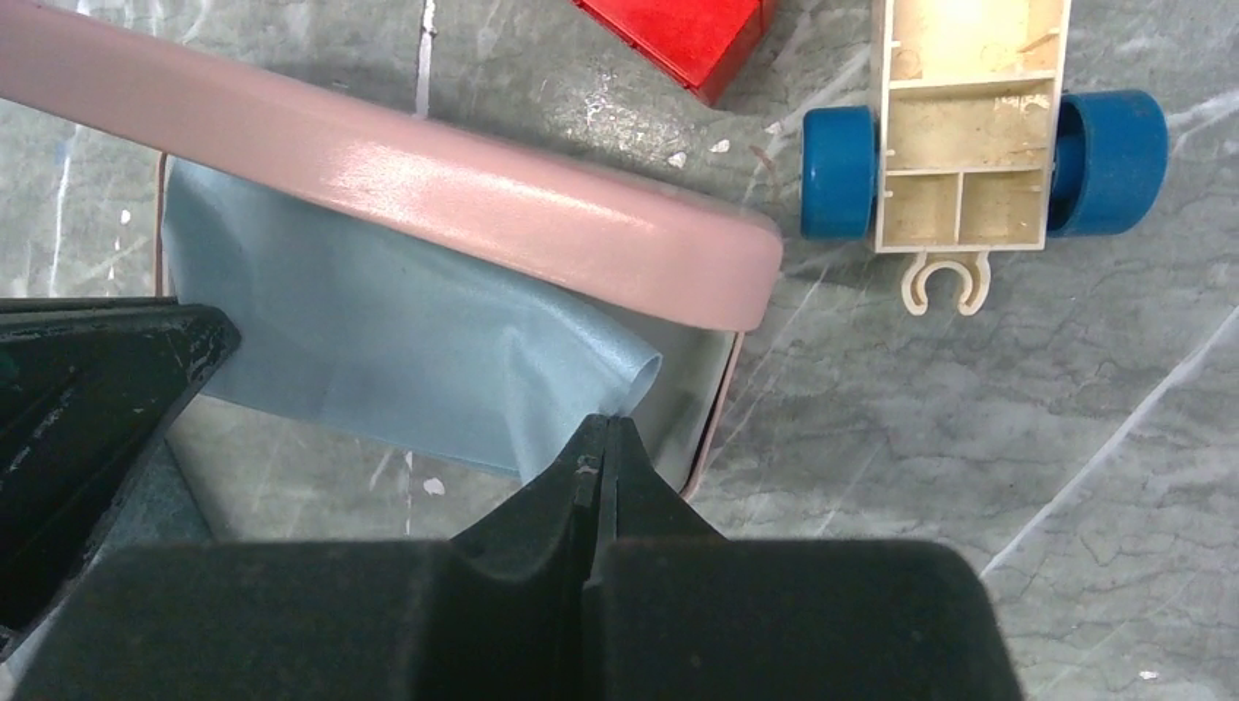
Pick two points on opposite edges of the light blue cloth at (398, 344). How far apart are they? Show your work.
Real size ≈ 11.7 cm
Endpoints: (170, 268), (608, 414)
Size in pixels = sqrt((608 - 170)^2 + (414 - 268)^2) = 462 px
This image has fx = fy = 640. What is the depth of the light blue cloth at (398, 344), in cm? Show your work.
Distance from the camera = focal length * real size / size in pixels = 640 * 11.7 / 462 = 16.2 cm
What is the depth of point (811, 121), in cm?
12.4
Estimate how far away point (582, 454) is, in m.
0.114
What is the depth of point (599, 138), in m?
0.159
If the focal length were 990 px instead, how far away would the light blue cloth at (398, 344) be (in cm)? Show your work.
Distance from the camera = focal length * real size / size in pixels = 990 * 11.7 / 462 = 25.1 cm
